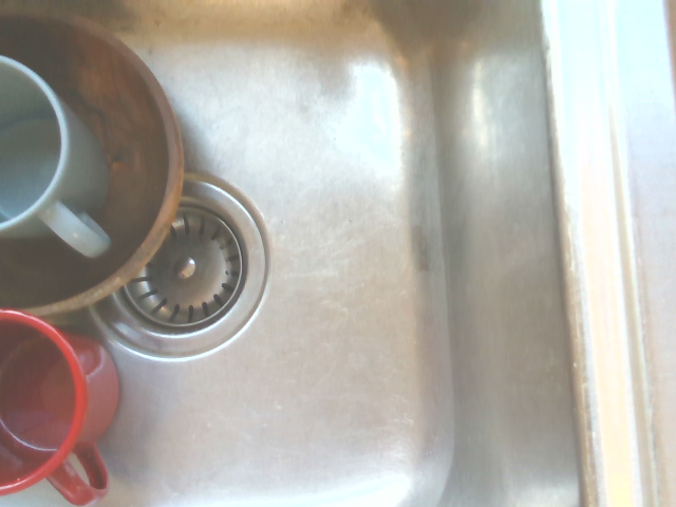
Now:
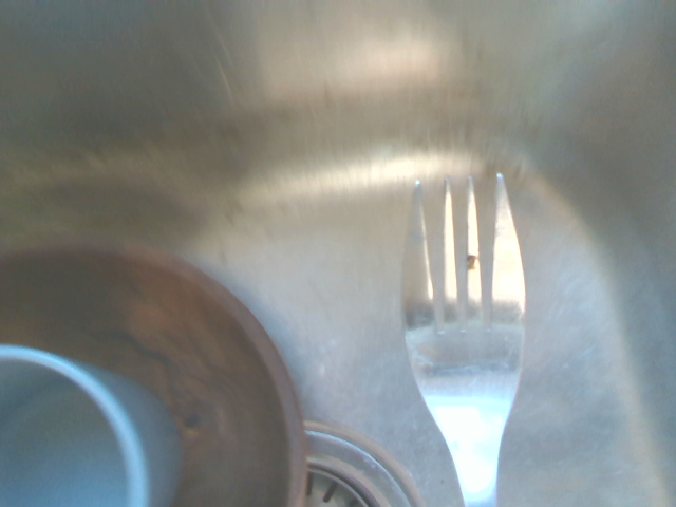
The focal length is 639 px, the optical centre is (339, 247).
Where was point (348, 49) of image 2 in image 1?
out of view
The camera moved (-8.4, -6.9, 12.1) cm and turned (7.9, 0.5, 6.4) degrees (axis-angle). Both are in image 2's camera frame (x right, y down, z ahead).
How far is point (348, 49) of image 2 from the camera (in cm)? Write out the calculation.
Same point in image 1: out of view, so can't triangulate
Depth ≈ 18.9 cm
